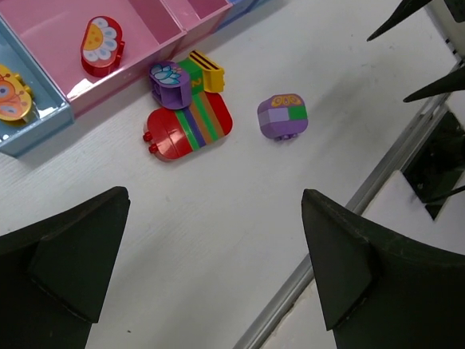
- sideways offset of the wide pink bin at <49, 3> from fingertips: left 20.6 centimetres
- end effector approach offset of the wide pink bin at <49, 3>: 29.4 centimetres
